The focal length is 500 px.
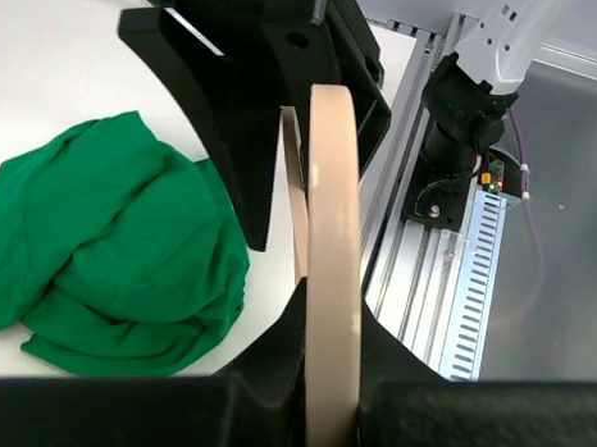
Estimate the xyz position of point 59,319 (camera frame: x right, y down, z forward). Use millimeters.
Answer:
(-210, 85, 455)

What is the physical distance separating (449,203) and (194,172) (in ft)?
0.942

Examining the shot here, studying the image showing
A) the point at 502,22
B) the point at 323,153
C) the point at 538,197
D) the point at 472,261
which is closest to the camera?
the point at 323,153

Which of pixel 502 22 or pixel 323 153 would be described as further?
pixel 502 22

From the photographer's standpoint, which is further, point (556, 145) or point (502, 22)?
point (556, 145)

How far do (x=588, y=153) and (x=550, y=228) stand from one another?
150 millimetres

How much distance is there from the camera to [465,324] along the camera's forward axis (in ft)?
1.634

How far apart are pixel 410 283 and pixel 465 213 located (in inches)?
4.72

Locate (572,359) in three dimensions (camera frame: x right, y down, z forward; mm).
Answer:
(278, 138, 483)

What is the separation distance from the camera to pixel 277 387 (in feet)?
0.250

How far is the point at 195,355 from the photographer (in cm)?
46.2

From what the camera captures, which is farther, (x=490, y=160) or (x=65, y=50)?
(x=65, y=50)

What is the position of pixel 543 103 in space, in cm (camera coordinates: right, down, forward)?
(34.7, -17.1, 68.0)

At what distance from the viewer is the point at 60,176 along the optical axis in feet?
1.614

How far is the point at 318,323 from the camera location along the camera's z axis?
0.241 ft

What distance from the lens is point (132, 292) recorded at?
1.380ft

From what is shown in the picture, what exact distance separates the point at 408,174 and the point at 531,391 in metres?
0.582

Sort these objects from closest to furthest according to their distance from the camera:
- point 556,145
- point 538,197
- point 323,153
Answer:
1. point 323,153
2. point 538,197
3. point 556,145

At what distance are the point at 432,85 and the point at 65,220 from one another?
14.87 inches

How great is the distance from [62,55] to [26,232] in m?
0.305

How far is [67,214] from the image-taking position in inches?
18.35

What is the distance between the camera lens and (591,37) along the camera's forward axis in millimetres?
715

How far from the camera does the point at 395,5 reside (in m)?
0.800
